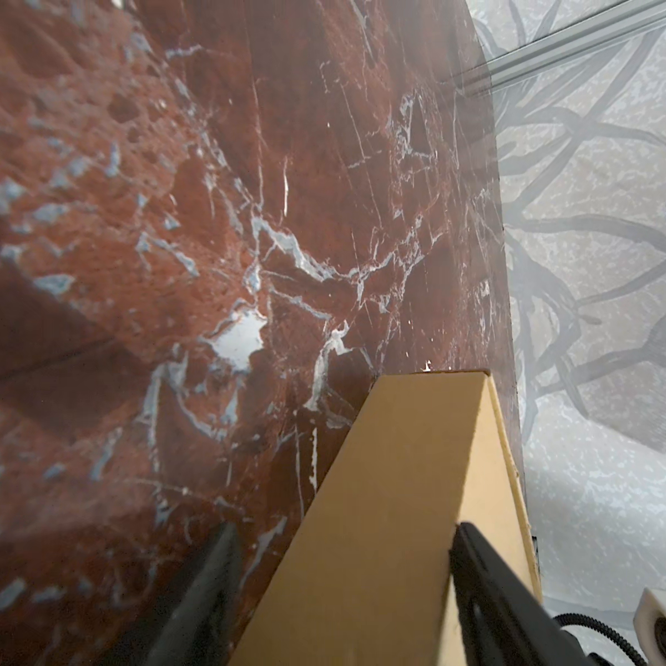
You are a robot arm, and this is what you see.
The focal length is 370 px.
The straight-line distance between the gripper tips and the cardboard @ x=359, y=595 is 1.3 centimeters.
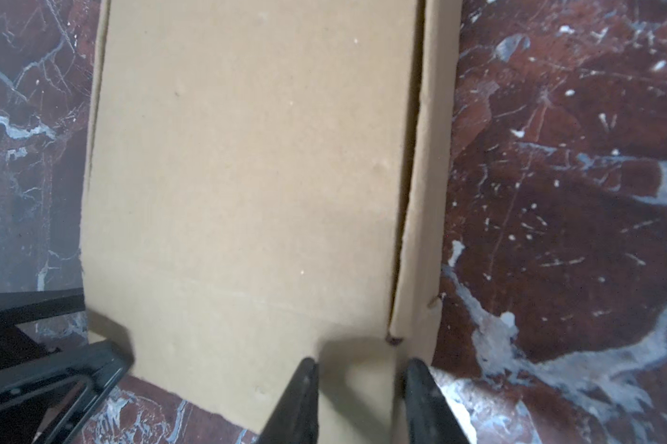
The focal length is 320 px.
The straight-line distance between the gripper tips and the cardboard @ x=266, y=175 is 6.3 centimeters.
